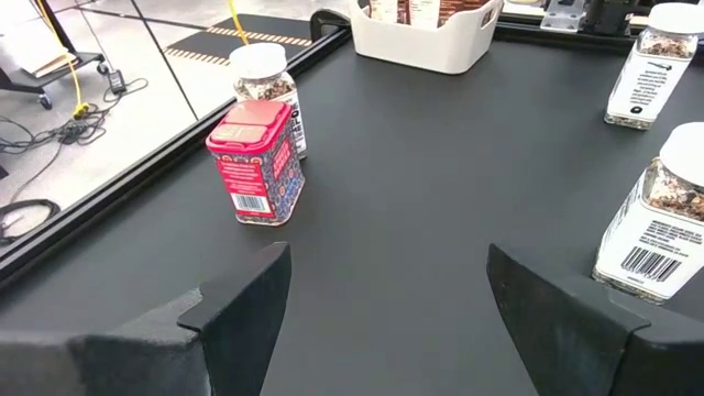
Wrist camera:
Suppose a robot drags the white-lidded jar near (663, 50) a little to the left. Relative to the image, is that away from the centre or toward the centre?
toward the centre

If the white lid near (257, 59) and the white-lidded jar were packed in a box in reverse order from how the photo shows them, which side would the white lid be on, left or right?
right

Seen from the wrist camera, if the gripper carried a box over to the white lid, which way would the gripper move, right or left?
left

